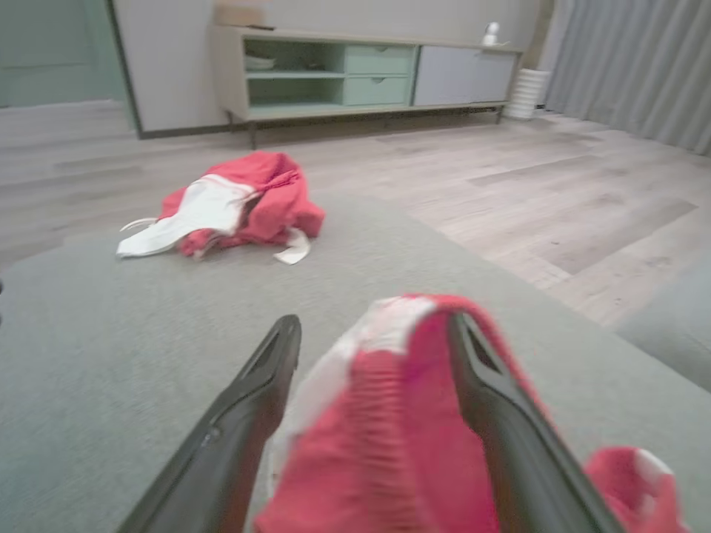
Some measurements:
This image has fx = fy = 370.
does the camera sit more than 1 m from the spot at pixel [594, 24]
yes
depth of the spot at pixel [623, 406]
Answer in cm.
approx. 23.6 cm
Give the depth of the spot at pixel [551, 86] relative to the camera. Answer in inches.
approx. 135.9 in
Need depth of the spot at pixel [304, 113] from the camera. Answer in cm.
approx. 194.1 cm
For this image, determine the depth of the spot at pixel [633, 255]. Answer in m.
approx. 1.230 m
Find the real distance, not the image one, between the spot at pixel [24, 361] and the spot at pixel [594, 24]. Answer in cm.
approx. 413.1 cm
